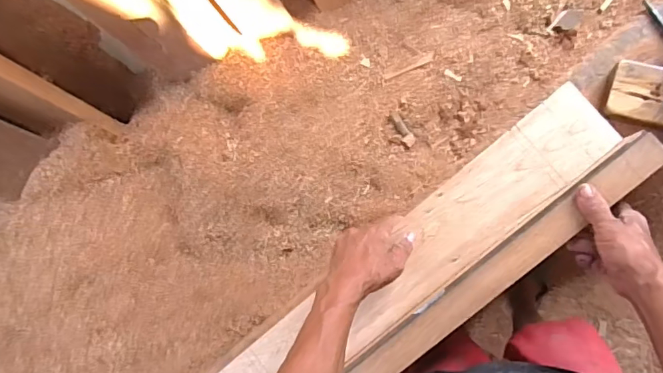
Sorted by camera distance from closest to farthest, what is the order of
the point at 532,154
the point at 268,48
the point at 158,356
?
the point at 532,154, the point at 158,356, the point at 268,48

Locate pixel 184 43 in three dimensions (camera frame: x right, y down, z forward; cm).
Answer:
(-26.9, -26.4, 93.6)

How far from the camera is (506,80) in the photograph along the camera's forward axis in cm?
94.9

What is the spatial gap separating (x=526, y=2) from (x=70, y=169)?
37.25 inches

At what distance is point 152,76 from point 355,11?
0.45 m

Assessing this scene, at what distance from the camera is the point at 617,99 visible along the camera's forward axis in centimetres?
60.3

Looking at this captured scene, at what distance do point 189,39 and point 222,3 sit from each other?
9.4 cm

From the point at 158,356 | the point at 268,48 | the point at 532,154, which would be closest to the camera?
the point at 532,154

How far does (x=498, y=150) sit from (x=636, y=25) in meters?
0.26

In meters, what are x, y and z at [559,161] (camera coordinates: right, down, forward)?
(0.300, -0.032, 0.597)

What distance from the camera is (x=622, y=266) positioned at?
19.39 inches

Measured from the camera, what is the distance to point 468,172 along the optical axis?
62.9cm

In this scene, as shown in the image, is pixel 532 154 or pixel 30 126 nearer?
pixel 532 154

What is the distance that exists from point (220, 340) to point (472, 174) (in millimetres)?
567

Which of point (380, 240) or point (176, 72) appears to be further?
point (176, 72)

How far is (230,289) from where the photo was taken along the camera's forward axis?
91.6 cm

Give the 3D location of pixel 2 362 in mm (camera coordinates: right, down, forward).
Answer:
(-545, 298, 843)

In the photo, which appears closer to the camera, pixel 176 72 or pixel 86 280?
pixel 86 280

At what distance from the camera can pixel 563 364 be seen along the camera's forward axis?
65.5cm

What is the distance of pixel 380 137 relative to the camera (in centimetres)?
94.3

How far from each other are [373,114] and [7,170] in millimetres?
671

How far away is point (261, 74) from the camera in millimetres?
956

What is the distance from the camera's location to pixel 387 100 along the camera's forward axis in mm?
957
